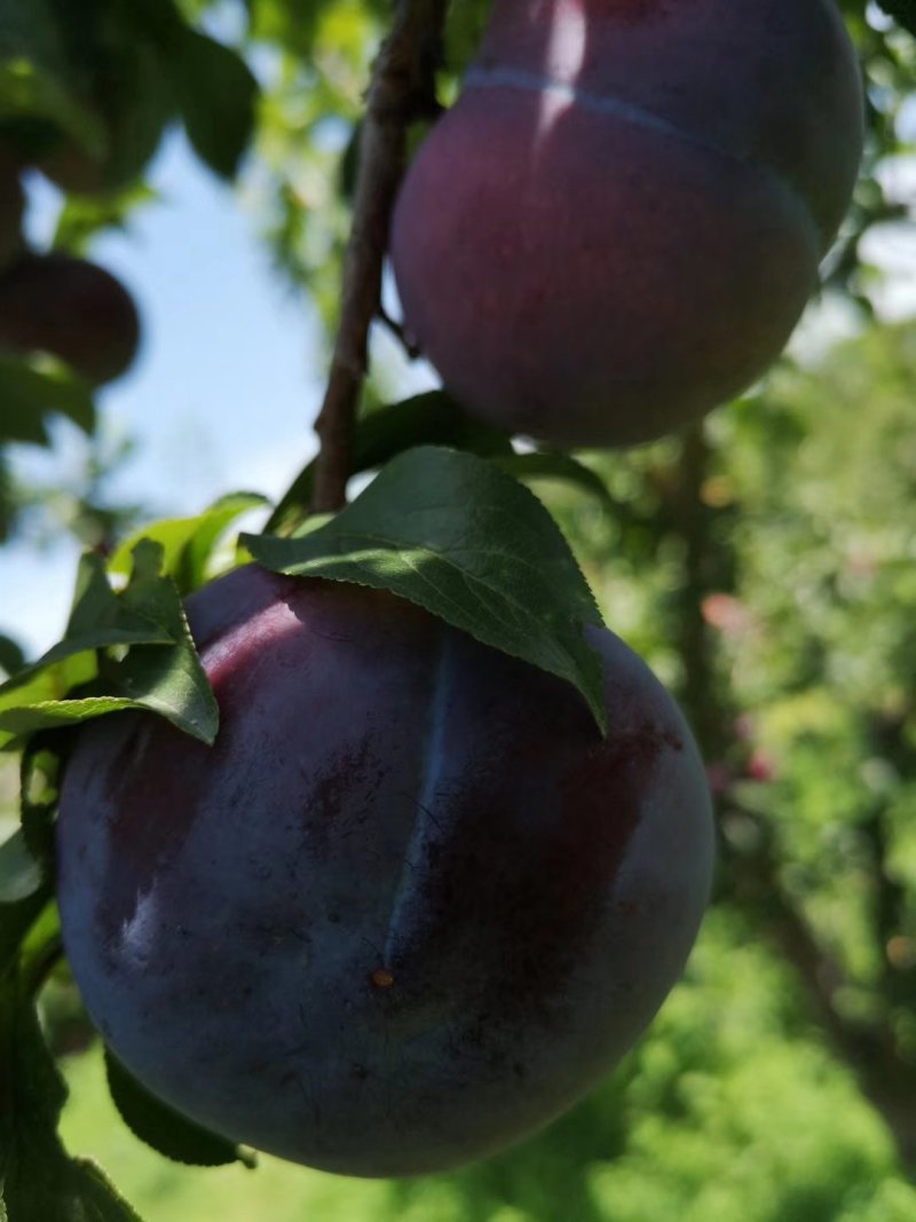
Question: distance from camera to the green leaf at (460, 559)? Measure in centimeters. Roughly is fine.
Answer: 17 centimeters

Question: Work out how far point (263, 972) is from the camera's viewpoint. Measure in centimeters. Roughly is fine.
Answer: 16 centimeters

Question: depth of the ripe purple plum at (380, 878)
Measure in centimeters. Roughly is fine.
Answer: 16 centimeters

